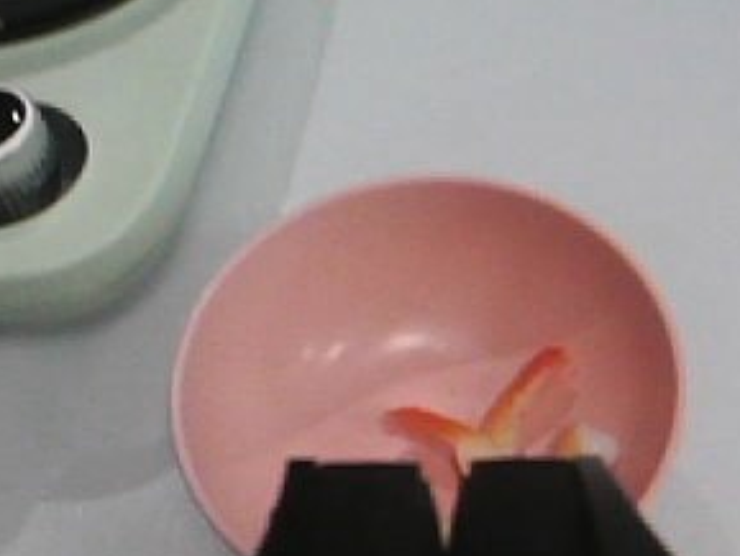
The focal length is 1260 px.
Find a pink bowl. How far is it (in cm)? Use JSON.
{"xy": [405, 293], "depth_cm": 38.5}
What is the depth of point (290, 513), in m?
0.101
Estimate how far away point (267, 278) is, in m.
0.364
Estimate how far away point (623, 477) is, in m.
0.338
